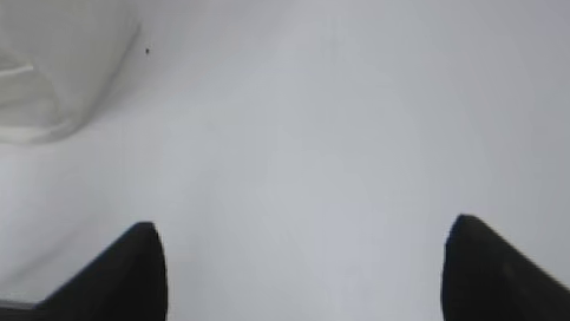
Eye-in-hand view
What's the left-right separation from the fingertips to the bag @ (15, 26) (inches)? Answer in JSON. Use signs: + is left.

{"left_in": 6.2}

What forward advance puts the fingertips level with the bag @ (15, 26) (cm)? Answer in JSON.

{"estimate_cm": 23.0}

